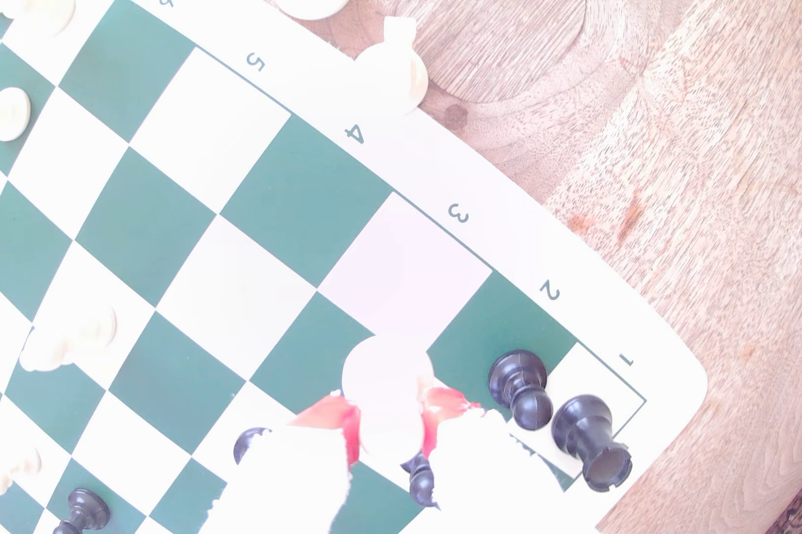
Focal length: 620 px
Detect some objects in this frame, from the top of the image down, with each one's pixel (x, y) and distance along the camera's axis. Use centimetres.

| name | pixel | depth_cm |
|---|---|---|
| black chess pawn | [517, 379] | 17.4 |
| black chess pawn | [581, 427] | 17.4 |

